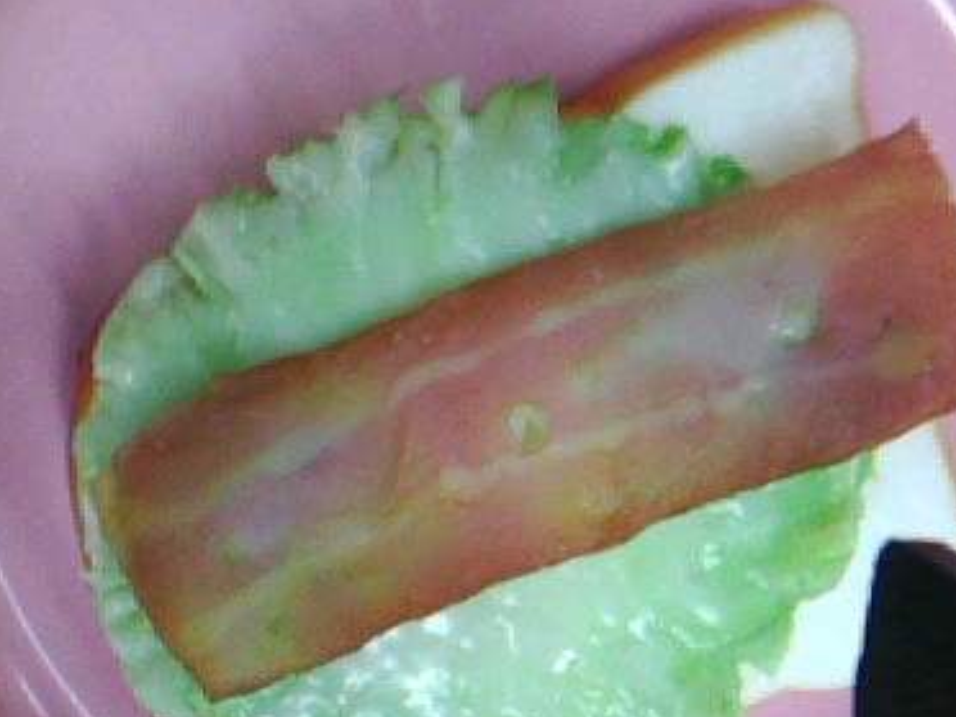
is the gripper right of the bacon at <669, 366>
no
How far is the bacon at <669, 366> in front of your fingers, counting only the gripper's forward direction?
Looks like 5.5 cm.
